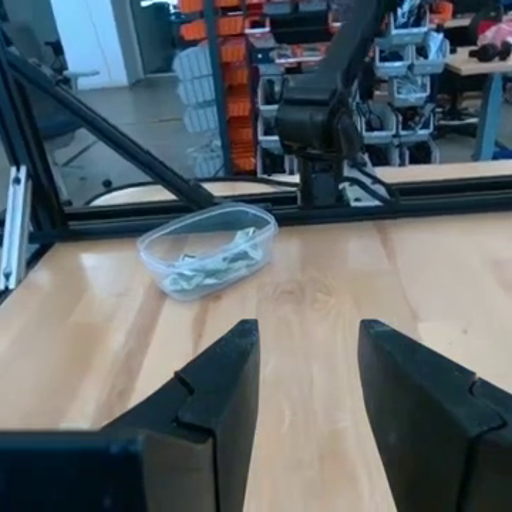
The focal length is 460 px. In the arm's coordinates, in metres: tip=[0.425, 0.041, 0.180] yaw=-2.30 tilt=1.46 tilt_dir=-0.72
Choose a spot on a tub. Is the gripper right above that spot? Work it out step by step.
Tub: at (164, 246)
Where the gripper would land: below the image
Gap right in the image ≈ -0.138 m
Gap up in the image ≈ 0.386 m
Image right, in the arm's axes = (cos(yaw), sin(yaw)) = (cos(-2.30), sin(-2.30)) = (-0.666, -0.746)
Image up, in the arm's axes = (-sin(yaw), cos(yaw)) = (0.746, -0.666)
Move = gap right × image right + gap up × image up = -0.138 × (-0.666, -0.746) + 0.386 × (0.746, -0.666) = (0.380, -0.154) m
Target = tip + move = (0.425, 0.041) + (0.380, -0.154) = (0.805, -0.113) m
Distance to move = √(0.380² + (-0.154)²) = 0.410 m
Lined up (within 0.02 m)? 0.410 ≥ 0.02, so no
